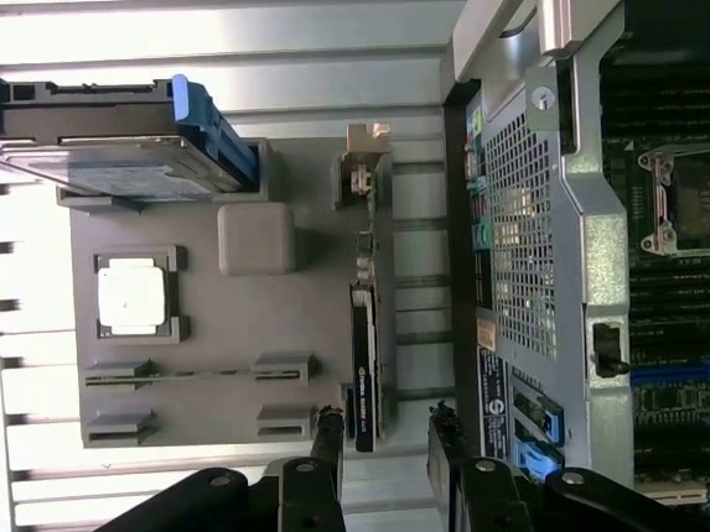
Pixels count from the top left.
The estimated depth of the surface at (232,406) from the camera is 0.333 metres.
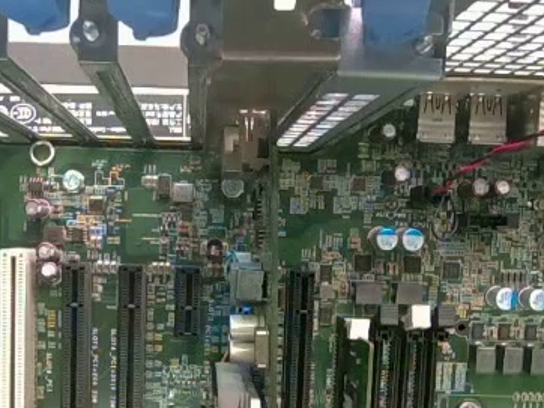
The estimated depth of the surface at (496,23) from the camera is 0.149 metres.
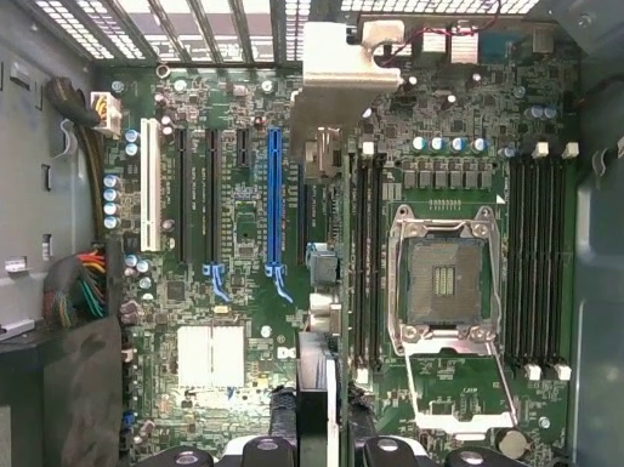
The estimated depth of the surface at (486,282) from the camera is 0.329 metres.
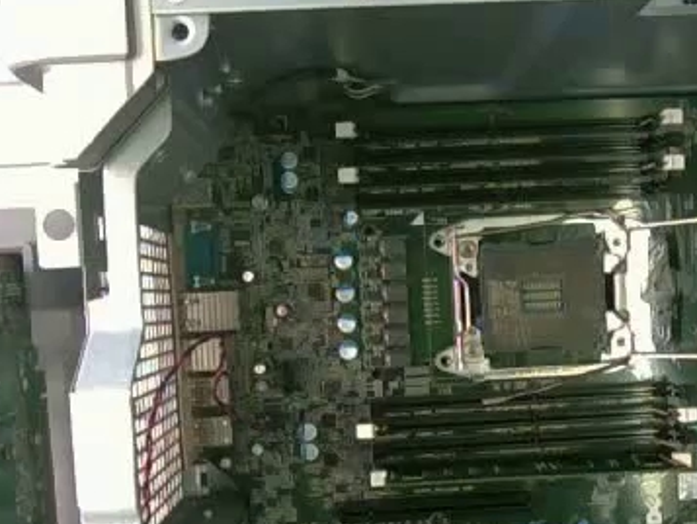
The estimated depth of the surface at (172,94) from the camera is 0.233 metres.
